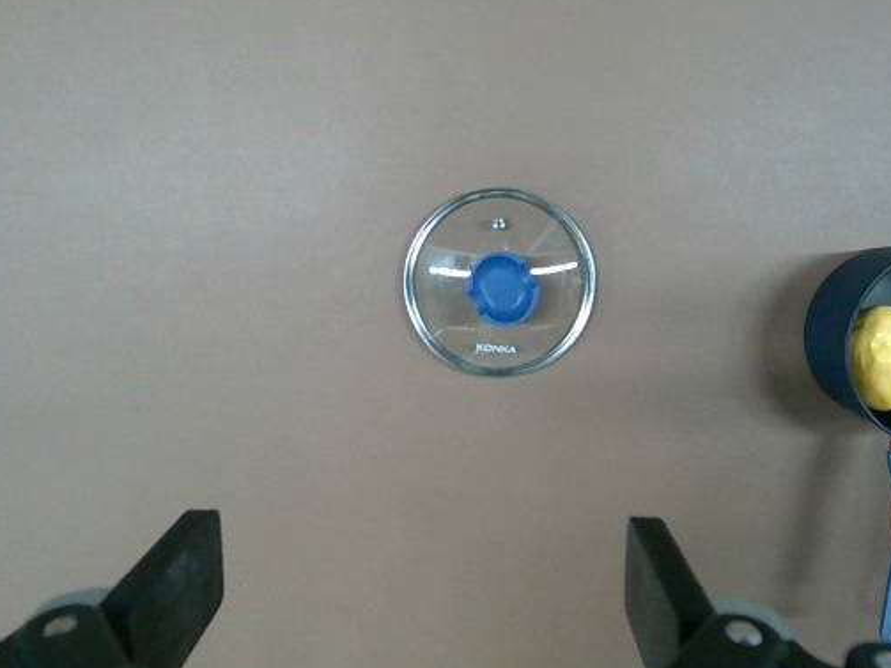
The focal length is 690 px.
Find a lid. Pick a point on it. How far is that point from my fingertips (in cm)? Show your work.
Where the fingertips would meet: at (424, 556), depth ≈ 16.4 cm
Lid: at (498, 282), depth ≈ 56.9 cm
Forward = object depth − fingertip depth = 56.9 − 16.4 = 40.5 cm
Right of the fingertips ≈ 3.6 cm
Down from the fingertips ≈ -7.4 cm
Distance = √(forward² + right² + down²) = √(40.5² + 3.6² + (-7.4)²) = 41.3 cm
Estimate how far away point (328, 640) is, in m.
0.659
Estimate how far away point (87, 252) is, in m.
0.623
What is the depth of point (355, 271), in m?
0.628
